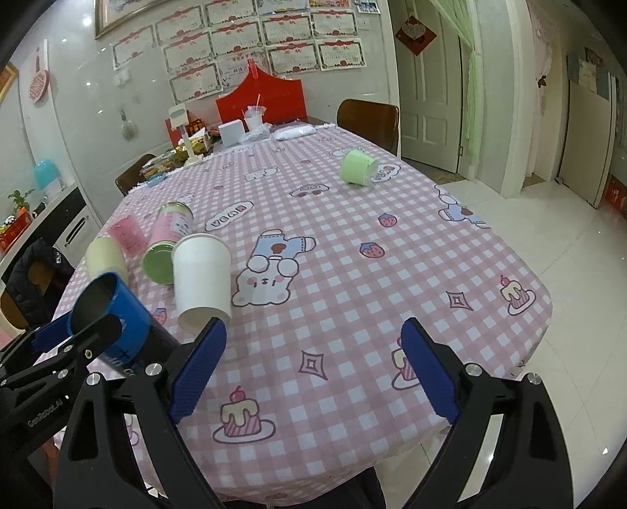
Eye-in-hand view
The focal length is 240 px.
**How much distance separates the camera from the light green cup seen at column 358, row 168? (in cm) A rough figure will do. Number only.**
38

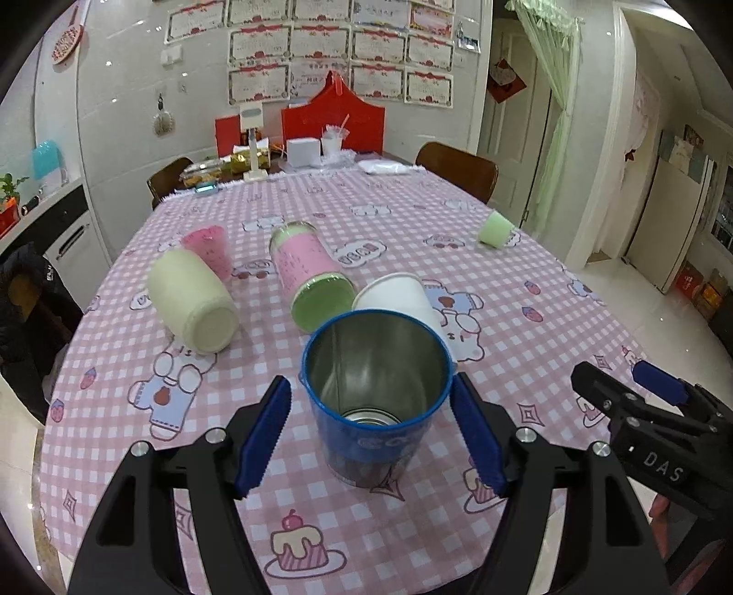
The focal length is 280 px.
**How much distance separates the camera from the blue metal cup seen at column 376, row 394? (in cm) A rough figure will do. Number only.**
17

